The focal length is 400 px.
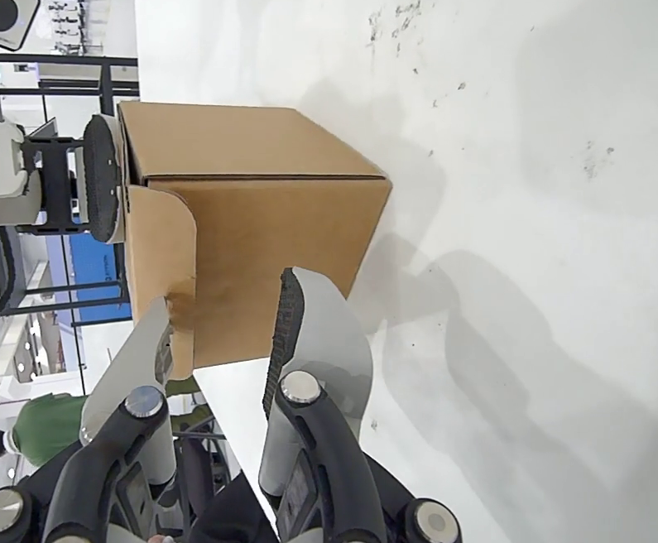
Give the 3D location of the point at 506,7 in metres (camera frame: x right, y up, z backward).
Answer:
(0.039, 0.059, -0.099)

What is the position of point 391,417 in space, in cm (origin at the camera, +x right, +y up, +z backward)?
(2.1, -5.3, -14.9)

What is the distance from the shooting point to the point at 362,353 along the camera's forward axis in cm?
9.7

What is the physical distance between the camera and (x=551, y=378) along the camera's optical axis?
9.8 cm

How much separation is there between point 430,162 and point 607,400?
0.238 feet

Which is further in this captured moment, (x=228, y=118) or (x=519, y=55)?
(x=228, y=118)

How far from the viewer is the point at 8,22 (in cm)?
17.0

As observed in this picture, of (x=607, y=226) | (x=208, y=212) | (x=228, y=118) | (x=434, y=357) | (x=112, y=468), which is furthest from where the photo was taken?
(x=228, y=118)

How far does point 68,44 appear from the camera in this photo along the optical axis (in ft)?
12.601

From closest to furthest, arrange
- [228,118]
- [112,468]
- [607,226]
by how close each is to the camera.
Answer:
[112,468] < [607,226] < [228,118]

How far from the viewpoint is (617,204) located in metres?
0.085

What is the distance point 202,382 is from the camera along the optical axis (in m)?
0.400

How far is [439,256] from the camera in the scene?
0.125 metres

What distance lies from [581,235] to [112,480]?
0.103 metres

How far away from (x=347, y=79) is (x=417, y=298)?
85mm

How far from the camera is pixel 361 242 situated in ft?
0.485

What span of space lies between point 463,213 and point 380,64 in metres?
0.060

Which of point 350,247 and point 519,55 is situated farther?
point 350,247

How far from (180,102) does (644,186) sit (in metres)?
0.379

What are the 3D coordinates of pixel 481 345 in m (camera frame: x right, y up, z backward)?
(0.039, -0.020, -0.114)

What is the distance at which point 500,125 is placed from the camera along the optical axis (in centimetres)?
10.5

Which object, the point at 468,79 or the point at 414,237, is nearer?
the point at 468,79
